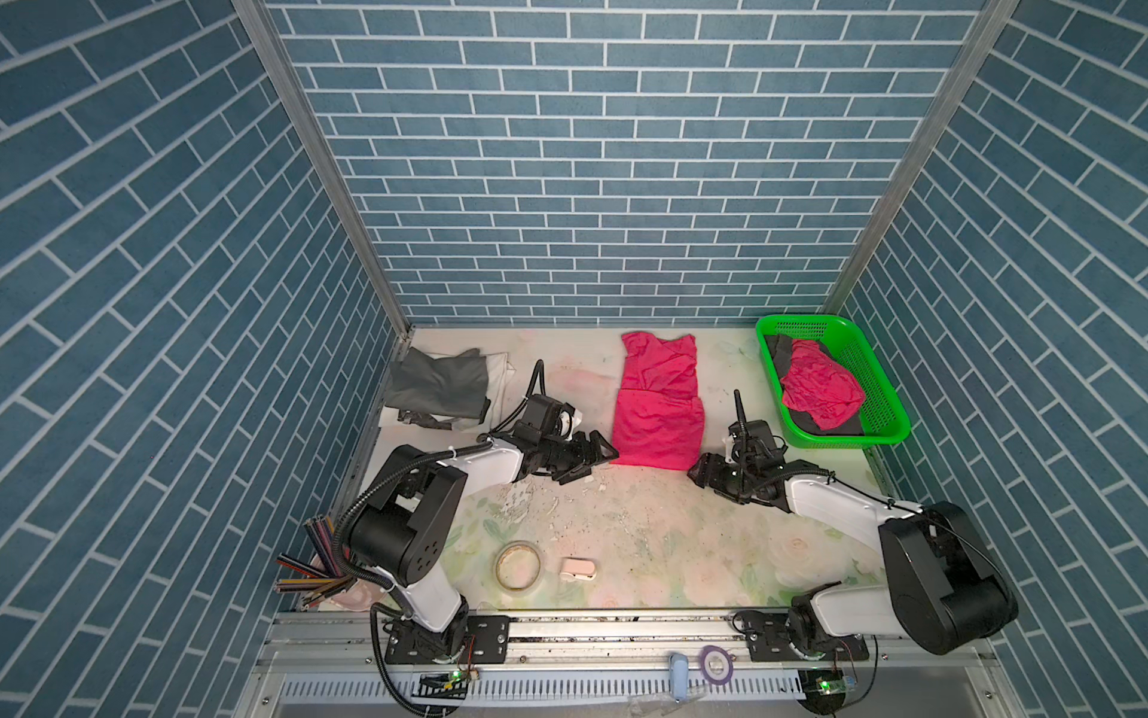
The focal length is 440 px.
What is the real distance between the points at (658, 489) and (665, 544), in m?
0.113
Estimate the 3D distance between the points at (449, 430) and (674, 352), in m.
0.593
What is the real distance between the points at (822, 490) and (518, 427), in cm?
47.6
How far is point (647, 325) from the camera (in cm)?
127.2
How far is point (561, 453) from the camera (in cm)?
81.2
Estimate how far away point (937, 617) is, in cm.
42.4
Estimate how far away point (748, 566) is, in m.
0.834
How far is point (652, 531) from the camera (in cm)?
87.7
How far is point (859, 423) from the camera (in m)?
1.011
